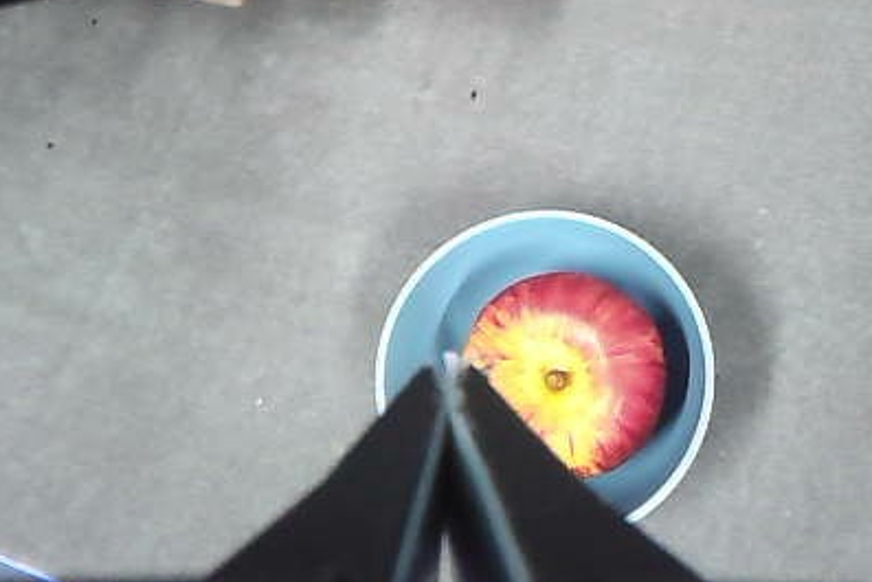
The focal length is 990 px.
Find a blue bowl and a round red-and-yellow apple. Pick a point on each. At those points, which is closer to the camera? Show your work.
Blue bowl: pixel (501, 251), depth ≈ 38.9 cm
Round red-and-yellow apple: pixel (563, 343), depth ≈ 34.9 cm
Depths: 34.9 < 38.9
Closer: round red-and-yellow apple
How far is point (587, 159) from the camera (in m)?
0.44
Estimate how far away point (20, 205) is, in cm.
49.4
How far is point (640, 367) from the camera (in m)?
0.34
